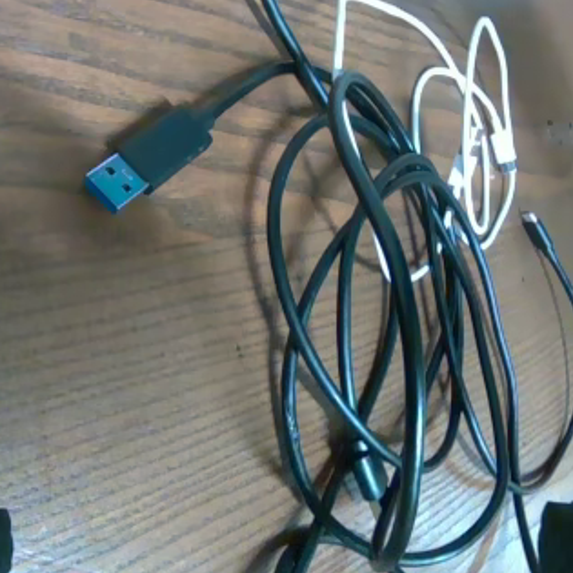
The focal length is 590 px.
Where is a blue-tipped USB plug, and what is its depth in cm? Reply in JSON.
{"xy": [155, 153], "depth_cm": 16.8}
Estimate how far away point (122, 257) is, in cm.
16.3
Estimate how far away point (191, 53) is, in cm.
18.8
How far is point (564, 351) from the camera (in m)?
0.378
